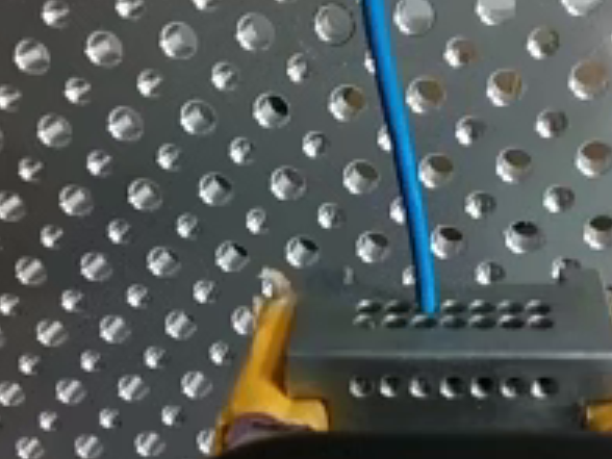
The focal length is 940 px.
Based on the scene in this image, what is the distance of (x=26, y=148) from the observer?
26.5cm

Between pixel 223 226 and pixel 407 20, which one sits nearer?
pixel 407 20

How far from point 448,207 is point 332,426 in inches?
5.03

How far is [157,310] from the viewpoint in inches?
10.87

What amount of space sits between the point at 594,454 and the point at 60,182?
0.209 m

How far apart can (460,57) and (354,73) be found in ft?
0.087

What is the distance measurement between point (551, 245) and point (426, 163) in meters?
0.039

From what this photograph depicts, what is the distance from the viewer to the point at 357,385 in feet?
0.387

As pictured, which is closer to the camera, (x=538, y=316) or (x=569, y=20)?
(x=538, y=316)

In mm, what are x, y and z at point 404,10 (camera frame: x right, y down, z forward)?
(23, -52, 223)

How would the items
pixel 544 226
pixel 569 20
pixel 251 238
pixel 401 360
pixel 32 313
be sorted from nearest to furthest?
pixel 401 360 → pixel 569 20 → pixel 544 226 → pixel 251 238 → pixel 32 313

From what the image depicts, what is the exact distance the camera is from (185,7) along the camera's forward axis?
23.7 centimetres

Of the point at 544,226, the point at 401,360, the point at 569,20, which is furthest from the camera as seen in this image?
the point at 544,226

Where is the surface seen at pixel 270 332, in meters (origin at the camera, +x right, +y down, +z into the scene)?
(-0.005, 0.014, 0.129)

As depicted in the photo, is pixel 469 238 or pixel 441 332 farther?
pixel 469 238

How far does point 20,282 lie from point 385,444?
218 millimetres

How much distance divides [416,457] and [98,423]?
23.0cm

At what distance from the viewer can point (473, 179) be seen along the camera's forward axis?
0.235 meters

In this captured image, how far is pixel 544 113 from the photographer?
0.745 feet

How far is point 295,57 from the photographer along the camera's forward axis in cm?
23.5

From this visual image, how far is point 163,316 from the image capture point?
27.6cm

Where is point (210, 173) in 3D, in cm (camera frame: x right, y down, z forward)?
(-2.5, -1.5, 25.4)

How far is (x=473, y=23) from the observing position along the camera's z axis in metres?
0.219
